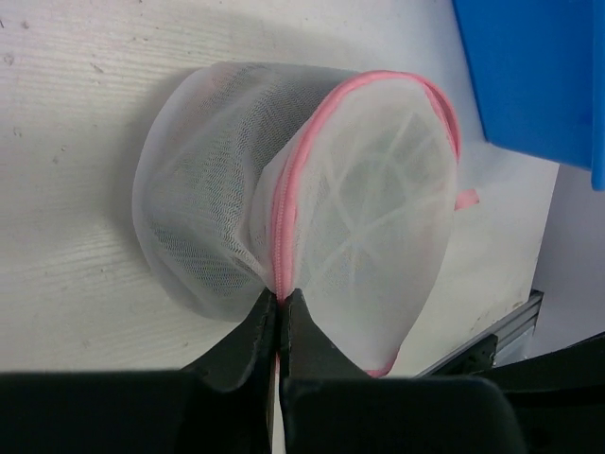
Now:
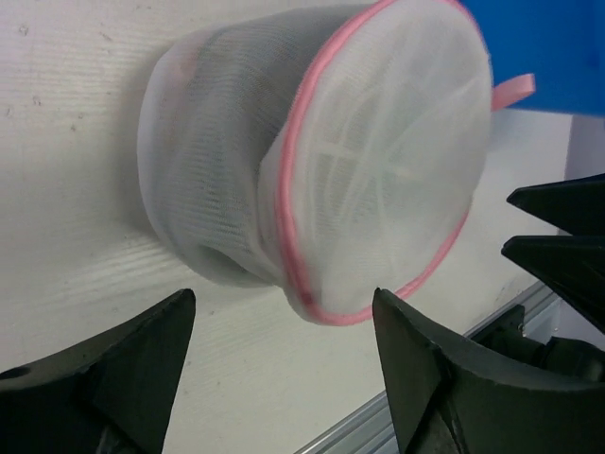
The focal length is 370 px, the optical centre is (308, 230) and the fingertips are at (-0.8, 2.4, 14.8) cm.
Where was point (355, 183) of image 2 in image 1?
[338, 248]
